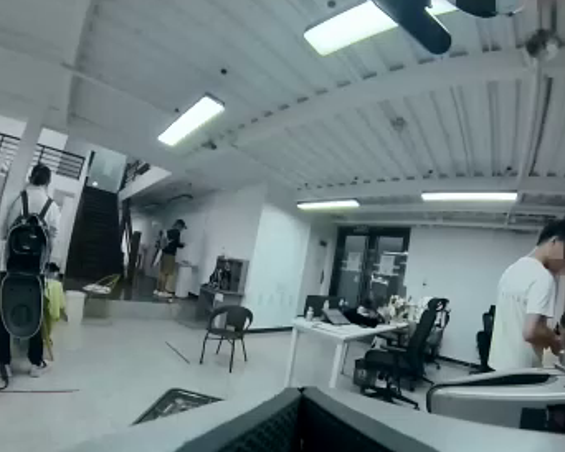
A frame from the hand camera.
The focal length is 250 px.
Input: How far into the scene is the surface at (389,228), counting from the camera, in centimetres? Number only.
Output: 510.4
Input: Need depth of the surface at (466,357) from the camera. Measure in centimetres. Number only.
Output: 342.2
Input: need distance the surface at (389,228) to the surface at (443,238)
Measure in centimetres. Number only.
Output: 115.4
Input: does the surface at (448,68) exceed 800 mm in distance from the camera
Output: Yes
